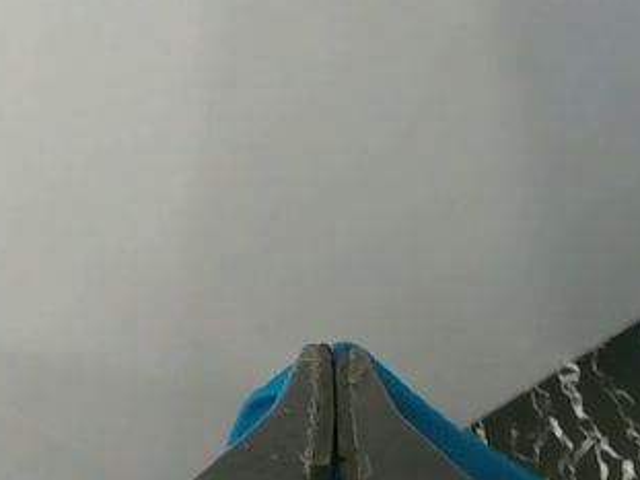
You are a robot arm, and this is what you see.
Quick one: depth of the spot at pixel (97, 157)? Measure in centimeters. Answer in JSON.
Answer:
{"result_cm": 82.9}
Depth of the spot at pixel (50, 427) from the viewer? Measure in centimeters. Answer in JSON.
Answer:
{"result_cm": 102.3}
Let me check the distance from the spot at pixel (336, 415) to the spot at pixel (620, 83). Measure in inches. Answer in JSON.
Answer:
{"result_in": 30.2}
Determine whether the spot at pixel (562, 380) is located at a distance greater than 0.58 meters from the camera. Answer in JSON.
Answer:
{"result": true}
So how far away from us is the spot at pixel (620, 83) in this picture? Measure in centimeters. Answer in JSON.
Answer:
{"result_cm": 79.4}
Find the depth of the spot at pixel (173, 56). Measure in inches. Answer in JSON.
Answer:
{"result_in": 30.5}
